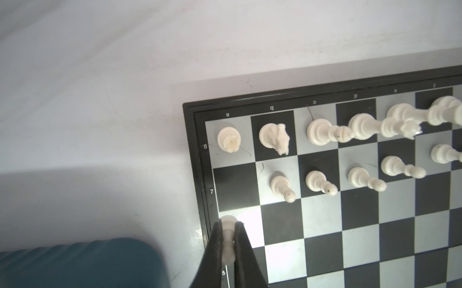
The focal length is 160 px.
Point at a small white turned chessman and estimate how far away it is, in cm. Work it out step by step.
Position in the image: (323, 133)
Opposite edges: (306, 133), (349, 128)
Apparent size = sqrt((349 - 306)^2 + (133 - 128)^2) = 43 px
Real size ≈ 3.0 cm
Distance = focal length * real size / apparent size = 160 * 3.0 / 43 = 11.2 cm
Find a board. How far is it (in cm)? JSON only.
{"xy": [364, 237], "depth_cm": 14.8}
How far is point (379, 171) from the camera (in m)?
0.142
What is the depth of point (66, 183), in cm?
14.4
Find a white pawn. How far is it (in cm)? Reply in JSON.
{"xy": [316, 182], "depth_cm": 12.9}
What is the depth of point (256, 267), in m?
0.063
